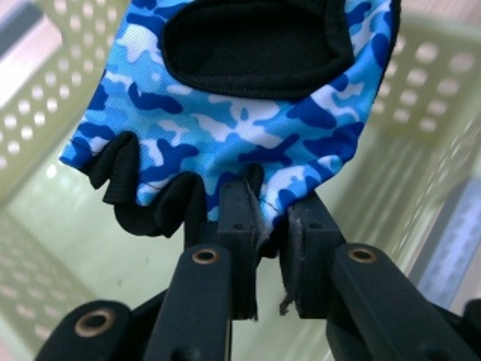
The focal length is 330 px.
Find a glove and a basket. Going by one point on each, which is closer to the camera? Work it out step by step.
Glove: pixel (238, 86), depth ≈ 8.4 cm
Basket: pixel (30, 244), depth ≈ 22.4 cm
Comparison: 8.4 < 22.4
Closer: glove
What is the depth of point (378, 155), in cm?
20.7
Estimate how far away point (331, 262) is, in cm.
7.2
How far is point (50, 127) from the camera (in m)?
0.265
